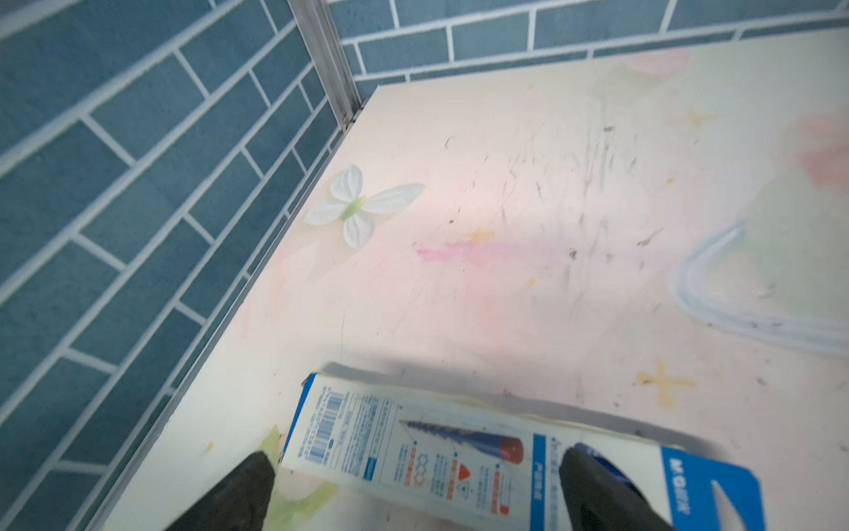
1. What's the along-axis gap between the gripper tips and the blue brick at (x=110, y=336) (metres)? Number only.
0.124
2. What side-to-side motion aligns the claw with the blue brick at (x=110, y=336) (metres)? Number only. Count right as positive.
-0.233
